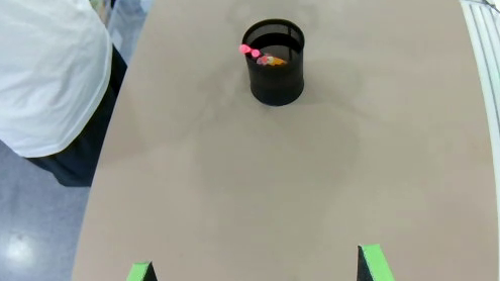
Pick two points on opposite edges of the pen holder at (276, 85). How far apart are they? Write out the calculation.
Real size ≈ 12.4 cm
Edges: (273, 19), (273, 105)
Apparent size = 105 - 19 = 86 px
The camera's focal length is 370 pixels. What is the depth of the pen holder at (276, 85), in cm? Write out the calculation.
Depth = focal length · real size / apparent size = 370 · 12.4 / 86 = 53.3 cm
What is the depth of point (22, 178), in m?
1.631
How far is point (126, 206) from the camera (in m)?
0.504
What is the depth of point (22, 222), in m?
1.546
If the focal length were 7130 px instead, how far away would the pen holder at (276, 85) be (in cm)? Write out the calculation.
Depth = focal length · real size / apparent size = 7130 · 12.4 / 86 = 1028.0 cm
